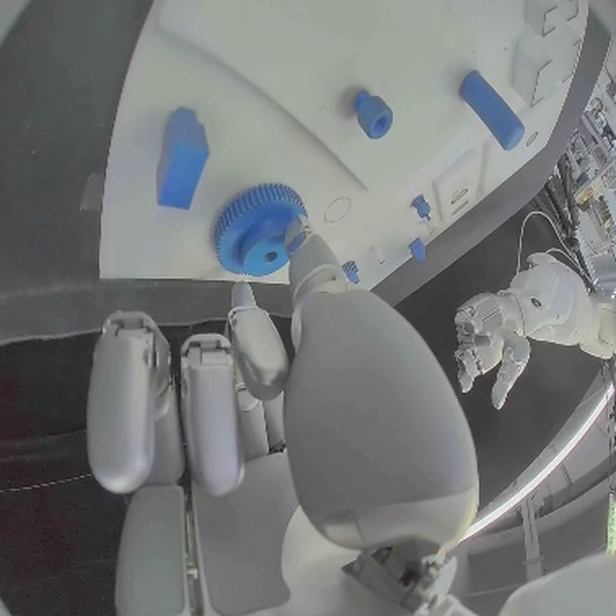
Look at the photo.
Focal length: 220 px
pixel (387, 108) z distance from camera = 7 centimeters
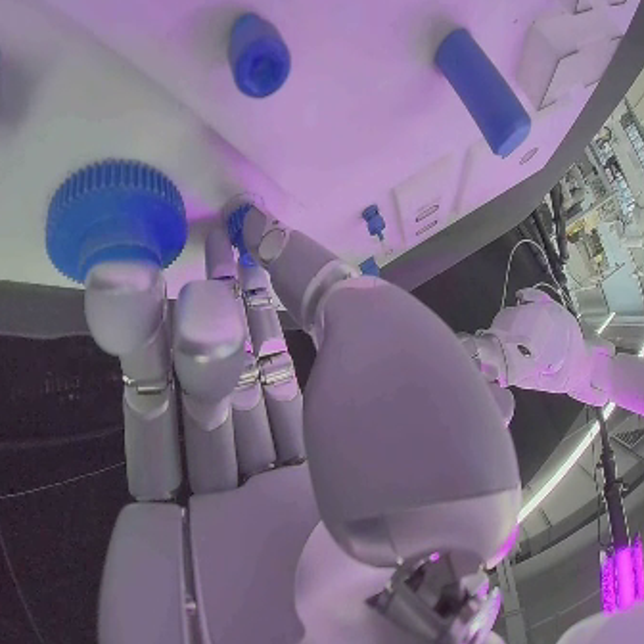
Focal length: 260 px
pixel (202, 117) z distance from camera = 6 centimeters
